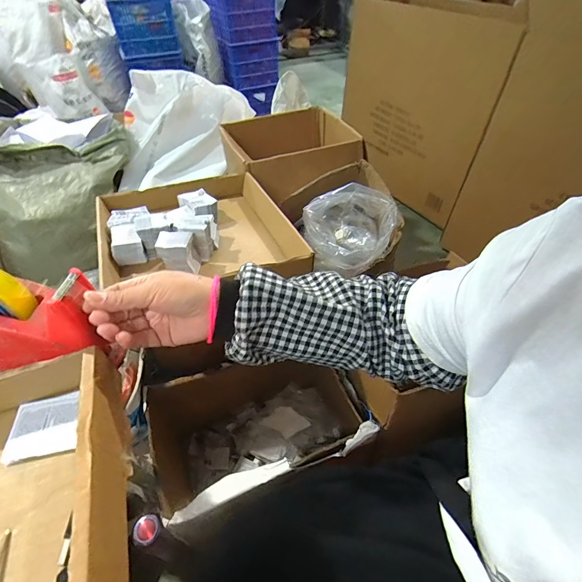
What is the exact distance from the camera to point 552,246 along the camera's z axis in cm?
19.0

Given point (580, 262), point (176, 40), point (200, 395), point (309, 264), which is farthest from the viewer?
point (176, 40)

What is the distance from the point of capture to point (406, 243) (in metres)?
1.694

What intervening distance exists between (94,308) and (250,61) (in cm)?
254.7

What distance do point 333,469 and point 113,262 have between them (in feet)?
1.763

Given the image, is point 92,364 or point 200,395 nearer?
point 92,364

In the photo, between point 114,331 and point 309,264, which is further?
point 309,264

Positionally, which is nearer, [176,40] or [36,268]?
[36,268]

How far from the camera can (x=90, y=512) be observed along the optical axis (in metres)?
0.228

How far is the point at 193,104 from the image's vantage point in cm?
116.2

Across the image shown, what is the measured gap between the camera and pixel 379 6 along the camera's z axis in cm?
114.9

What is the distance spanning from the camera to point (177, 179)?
46.92 inches

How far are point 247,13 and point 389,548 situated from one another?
2.785 m

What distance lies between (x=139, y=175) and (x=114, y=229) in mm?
590

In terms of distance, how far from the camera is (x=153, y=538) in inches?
26.00

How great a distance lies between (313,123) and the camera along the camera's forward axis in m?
1.125

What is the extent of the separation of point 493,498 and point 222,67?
275.7 cm

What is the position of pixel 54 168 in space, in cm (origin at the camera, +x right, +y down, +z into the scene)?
(-73.8, -38.3, 107.0)

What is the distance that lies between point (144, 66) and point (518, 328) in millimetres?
2592

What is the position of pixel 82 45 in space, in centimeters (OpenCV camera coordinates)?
(-127.9, -151.0, 210.8)

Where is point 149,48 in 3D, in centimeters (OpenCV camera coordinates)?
(-85.1, -145.5, 205.8)

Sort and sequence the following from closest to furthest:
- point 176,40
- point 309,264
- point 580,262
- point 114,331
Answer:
point 580,262 < point 114,331 < point 309,264 < point 176,40

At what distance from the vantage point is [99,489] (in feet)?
0.803
